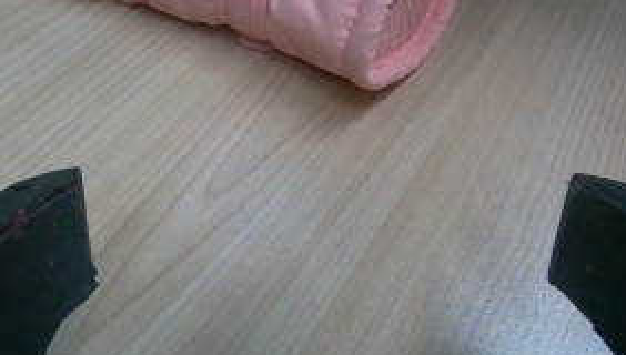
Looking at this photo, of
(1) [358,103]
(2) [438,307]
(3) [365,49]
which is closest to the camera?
(2) [438,307]

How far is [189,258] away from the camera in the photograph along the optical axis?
12.8 cm

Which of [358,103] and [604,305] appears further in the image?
[358,103]

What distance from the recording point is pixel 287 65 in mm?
176

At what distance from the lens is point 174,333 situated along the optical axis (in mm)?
116

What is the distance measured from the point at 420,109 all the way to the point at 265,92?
0.174ft

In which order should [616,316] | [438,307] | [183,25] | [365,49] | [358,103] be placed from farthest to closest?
[183,25] → [358,103] → [365,49] → [438,307] → [616,316]

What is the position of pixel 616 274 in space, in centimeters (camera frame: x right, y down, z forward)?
(4.7, 1.5, 7.9)

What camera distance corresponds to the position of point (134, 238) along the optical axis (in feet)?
0.429

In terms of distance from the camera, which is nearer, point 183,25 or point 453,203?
point 453,203

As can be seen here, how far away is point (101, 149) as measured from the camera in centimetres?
14.9

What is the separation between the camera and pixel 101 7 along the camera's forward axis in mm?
194

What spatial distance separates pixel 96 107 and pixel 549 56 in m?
0.163

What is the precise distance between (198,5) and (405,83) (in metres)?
0.079

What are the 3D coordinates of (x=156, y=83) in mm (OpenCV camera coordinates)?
(-56, -34, 168)

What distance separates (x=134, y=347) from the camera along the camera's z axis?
0.372ft

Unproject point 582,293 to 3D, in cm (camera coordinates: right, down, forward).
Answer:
(4.6, 2.0, 8.7)

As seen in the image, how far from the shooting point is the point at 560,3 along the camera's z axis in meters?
0.202

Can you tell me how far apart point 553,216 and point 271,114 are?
0.090 m

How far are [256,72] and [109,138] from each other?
56mm

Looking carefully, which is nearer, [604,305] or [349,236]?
[604,305]

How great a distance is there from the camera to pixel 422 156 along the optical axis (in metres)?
0.152

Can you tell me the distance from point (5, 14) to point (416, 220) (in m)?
0.184
